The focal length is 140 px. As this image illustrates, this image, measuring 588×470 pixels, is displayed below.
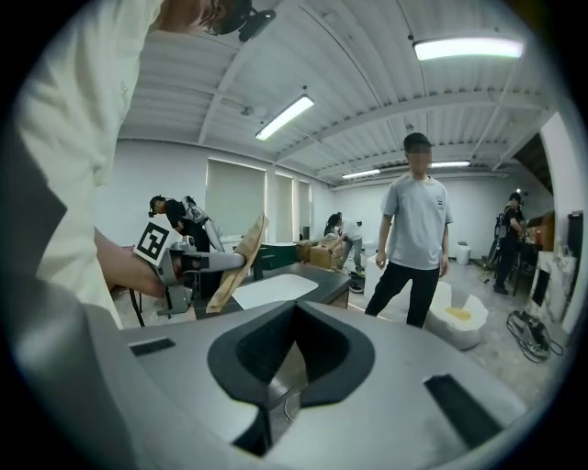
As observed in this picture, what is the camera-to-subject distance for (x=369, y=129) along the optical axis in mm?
2251

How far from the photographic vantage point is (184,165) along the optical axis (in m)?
2.384

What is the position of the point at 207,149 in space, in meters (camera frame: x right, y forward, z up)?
(-2.060, 2.692, 1.938)

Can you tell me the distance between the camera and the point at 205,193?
278.2 cm

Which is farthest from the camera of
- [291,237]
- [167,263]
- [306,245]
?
[291,237]

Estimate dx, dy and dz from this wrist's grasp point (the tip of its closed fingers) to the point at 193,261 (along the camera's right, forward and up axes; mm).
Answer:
(-158, 89, 2)

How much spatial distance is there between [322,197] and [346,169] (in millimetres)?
1699

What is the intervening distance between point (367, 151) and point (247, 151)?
3176 millimetres

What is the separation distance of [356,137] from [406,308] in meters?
3.368

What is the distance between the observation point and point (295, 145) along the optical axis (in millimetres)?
3085

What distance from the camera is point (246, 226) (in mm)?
3585

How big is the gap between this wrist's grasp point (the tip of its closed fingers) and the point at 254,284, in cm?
77.6

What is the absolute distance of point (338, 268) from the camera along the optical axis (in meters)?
3.042

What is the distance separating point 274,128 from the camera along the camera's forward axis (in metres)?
1.933

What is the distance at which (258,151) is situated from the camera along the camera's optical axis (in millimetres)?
3311

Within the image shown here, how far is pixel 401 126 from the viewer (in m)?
1.899

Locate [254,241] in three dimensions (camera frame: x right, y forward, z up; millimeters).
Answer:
(-72, 249, -21)

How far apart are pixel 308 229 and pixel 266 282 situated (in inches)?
173.69

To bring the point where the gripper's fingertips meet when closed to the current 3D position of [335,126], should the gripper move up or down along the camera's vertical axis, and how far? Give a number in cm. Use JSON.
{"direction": "up", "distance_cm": 206.5}

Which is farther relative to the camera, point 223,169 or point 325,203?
point 325,203

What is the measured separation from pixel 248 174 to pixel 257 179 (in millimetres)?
304

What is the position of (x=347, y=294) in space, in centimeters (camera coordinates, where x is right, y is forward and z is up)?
(35.9, 83.3, -42.5)

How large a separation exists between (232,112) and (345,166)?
355.0 cm

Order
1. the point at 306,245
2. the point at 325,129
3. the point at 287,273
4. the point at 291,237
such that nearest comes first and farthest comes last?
the point at 287,273, the point at 325,129, the point at 306,245, the point at 291,237

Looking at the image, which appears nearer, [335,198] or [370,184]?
[370,184]

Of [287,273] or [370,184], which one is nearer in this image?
[287,273]

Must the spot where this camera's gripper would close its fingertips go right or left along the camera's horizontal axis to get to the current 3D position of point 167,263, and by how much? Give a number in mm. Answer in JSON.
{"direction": "left", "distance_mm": 185}
